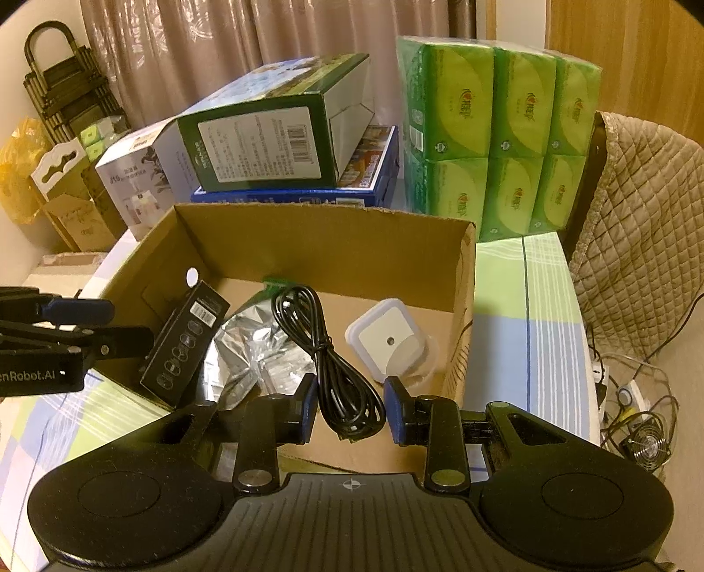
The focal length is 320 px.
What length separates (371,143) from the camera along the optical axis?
453 mm

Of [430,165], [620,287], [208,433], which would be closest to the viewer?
[208,433]

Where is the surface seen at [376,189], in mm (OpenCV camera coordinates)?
(29, -138, 379)

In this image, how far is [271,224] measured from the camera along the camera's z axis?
326 mm

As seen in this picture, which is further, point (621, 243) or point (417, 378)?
point (621, 243)

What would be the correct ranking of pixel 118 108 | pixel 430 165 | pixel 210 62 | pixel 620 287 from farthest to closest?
1. pixel 118 108
2. pixel 210 62
3. pixel 620 287
4. pixel 430 165

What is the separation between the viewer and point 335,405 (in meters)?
0.13

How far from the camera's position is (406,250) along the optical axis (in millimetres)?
304

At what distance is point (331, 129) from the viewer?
32.4 cm

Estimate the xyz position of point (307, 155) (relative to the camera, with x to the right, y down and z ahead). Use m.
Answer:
(-0.051, -0.171, 0.347)

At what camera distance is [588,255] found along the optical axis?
46.5 centimetres

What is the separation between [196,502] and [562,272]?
46.1cm

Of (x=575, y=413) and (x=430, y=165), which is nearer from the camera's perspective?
(x=575, y=413)

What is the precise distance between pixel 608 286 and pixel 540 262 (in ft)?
0.89

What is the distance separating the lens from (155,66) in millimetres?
1068

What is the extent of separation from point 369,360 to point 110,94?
208.6 cm

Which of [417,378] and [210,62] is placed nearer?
[417,378]

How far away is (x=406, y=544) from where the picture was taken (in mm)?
41

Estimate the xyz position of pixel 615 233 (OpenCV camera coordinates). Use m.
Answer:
(0.450, -0.121, 0.419)

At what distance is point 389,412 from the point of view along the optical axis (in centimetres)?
11.7

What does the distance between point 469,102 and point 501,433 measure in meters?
0.33

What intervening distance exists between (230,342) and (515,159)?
1.256ft

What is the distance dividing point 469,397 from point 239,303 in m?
0.29
